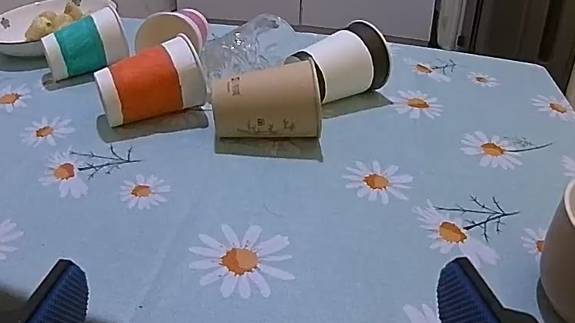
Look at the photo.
If the robot finishes with the dark lid and moves on to the orange cup seen at x=151, y=89, is its sideways motion in the image to the left or right?
=> left
If the image were rotated 180 degrees, which side would the dark lid be on, left or right?
=> left
Turn the image upside down: which of the brown paper cup seen at x=267, y=106 or the teal cup seen at x=86, y=43 would now appear higher?
=> the brown paper cup
If someone named the wrong side of the brown paper cup seen at x=267, y=106 for the orange cup seen at x=151, y=89 from the camera's view, which side would a correction say: right or left?
=> left
Would shoving the teal cup seen at x=86, y=43 rightward bring it closer to the middle of the picture?
=> yes
If this picture were rotated 90 degrees counterclockwise, which of the brown paper cup seen at x=267, y=106 or the dark lid would be further left?
=> the dark lid
